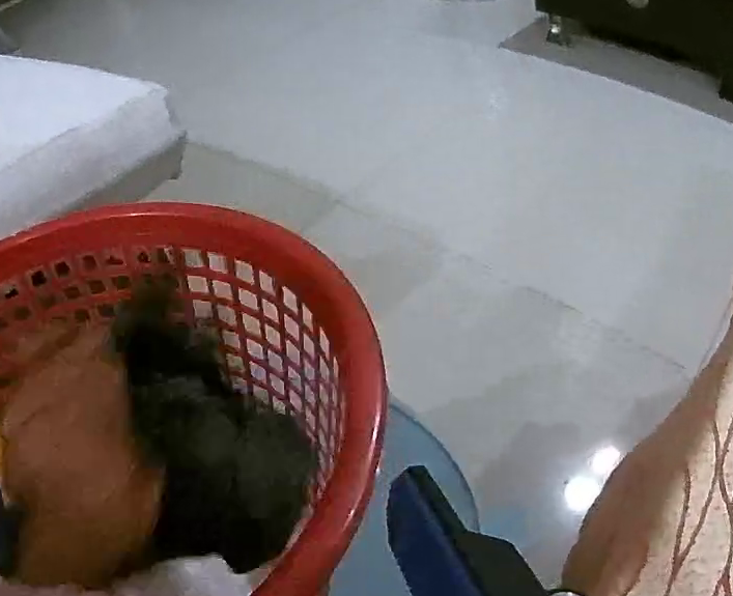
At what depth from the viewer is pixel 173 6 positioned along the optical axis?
2.01 meters

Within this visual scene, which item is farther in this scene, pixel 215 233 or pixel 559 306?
pixel 559 306

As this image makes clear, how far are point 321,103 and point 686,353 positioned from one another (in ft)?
2.88

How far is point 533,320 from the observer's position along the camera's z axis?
0.82m

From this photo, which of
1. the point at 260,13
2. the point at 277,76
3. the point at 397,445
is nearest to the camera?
the point at 397,445

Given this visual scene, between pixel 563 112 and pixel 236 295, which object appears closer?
pixel 236 295

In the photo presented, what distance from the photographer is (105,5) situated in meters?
2.23

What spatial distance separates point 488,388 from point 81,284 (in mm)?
572

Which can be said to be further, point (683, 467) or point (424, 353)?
point (424, 353)

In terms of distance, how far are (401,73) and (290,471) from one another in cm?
125.1

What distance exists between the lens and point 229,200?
1.09 meters

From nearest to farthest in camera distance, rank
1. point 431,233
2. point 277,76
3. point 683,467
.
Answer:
1. point 683,467
2. point 431,233
3. point 277,76

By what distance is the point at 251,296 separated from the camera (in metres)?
0.25

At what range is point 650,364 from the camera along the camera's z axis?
0.75 metres

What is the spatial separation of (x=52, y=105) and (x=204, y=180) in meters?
0.72

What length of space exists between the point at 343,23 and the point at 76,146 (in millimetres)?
1373

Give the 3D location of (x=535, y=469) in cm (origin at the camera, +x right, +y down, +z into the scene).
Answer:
(19.1, 18.0, 66.7)

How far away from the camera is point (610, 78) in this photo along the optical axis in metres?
1.24

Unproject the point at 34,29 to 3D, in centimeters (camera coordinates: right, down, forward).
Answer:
(-132.4, -116.4, 225.9)

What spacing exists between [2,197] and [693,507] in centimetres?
42.5

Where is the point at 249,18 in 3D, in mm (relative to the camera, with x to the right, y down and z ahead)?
(-312, -839, 1767)

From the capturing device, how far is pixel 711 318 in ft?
2.57

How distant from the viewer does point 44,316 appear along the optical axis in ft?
0.84
